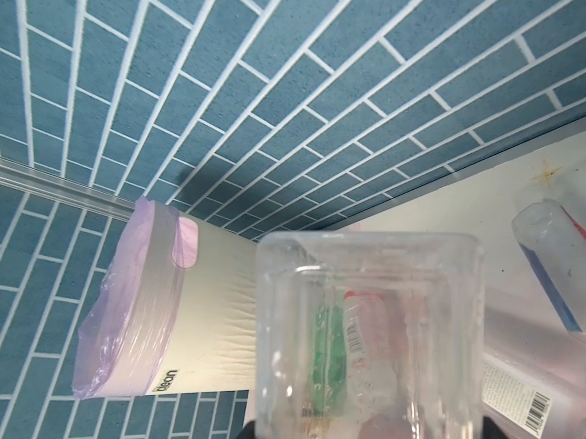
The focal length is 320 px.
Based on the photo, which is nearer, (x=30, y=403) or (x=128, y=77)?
(x=128, y=77)

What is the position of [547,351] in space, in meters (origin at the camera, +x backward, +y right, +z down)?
(-0.262, 0.248, 0.121)

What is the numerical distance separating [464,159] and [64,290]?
0.734 meters

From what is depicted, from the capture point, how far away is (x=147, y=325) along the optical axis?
41.4 cm

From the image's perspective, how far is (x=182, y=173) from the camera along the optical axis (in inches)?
24.34

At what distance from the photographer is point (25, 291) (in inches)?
26.14

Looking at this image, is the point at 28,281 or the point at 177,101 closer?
the point at 177,101

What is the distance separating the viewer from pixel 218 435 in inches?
29.14

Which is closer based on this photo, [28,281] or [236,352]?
[236,352]

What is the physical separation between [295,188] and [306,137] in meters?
0.143

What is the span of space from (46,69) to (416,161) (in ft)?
1.522

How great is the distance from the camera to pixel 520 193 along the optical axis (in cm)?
33.9

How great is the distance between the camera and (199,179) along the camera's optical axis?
2.068ft

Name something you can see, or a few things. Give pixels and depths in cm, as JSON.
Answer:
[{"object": "cream bin", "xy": [215, 308], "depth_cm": 45.6}]

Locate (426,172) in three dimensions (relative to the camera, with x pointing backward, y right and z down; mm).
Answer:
(-478, 210, -69)

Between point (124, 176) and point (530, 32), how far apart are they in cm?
65.3

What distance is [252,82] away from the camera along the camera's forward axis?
0.400 metres

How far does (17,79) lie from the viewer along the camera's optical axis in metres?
0.485
